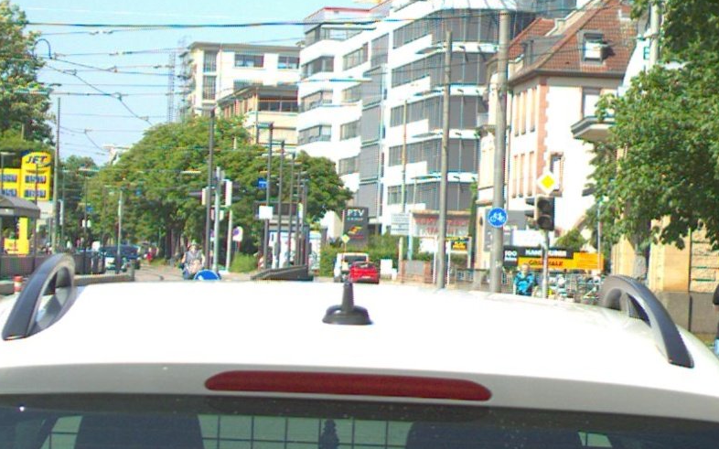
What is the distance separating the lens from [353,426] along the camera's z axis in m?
3.95

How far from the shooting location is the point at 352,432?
3932 mm

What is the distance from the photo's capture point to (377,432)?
3.93m

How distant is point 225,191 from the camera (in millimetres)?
70785
